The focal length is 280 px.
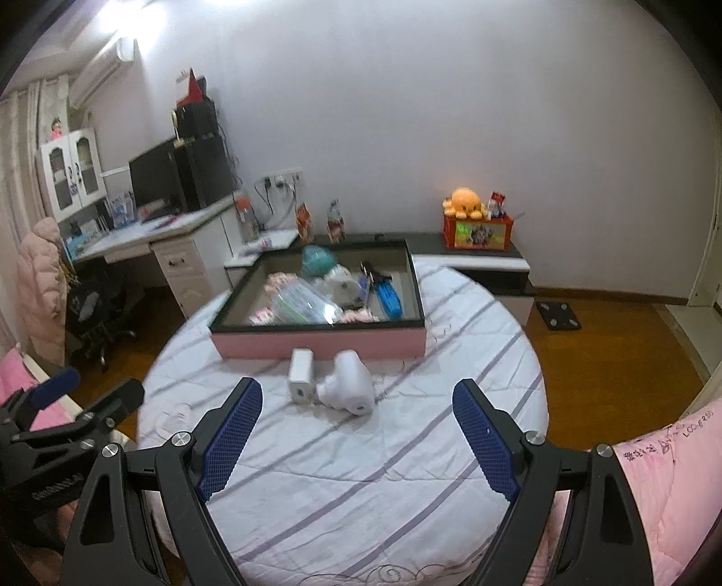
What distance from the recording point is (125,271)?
184.9 cm

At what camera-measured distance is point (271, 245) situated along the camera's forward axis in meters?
1.340

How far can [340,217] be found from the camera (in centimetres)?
130.0

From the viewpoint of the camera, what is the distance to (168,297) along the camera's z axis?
2019 millimetres

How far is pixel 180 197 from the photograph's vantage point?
1.134m

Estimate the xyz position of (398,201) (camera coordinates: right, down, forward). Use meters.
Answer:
(0.225, -0.563, 1.371)

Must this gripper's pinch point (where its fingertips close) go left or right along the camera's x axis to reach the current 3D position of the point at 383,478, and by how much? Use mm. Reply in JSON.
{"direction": "right", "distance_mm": 24}

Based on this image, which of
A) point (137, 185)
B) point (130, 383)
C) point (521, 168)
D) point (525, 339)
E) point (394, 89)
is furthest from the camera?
point (137, 185)

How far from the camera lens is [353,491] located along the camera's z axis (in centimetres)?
21.1

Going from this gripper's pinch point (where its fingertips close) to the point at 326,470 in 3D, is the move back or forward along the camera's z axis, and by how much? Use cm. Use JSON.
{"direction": "forward", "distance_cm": 10.0}

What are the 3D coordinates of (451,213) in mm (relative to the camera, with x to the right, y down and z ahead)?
(436, -439, 1170)

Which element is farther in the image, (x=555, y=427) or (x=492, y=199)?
(x=492, y=199)

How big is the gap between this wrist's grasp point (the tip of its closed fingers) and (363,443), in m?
0.155

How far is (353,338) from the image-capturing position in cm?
32.4

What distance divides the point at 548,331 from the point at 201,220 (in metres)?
1.876

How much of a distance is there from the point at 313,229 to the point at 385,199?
0.441 metres

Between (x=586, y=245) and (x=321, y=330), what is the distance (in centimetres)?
181.4

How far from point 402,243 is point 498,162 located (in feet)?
3.645

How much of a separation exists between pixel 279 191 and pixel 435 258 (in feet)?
3.009

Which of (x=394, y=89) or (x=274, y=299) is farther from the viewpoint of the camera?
(x=394, y=89)

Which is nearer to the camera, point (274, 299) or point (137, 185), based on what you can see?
point (274, 299)

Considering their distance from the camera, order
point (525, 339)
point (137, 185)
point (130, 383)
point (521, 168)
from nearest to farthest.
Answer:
point (130, 383), point (525, 339), point (521, 168), point (137, 185)

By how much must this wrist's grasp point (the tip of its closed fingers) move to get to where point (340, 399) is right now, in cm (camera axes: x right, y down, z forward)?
(-1.7, 5.3, 13.6)

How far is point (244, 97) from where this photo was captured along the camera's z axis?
3.587ft

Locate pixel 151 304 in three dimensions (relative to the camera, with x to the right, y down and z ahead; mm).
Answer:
(-1774, -37, 1954)

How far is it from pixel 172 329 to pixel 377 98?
189.7 centimetres

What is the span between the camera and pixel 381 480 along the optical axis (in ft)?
0.712
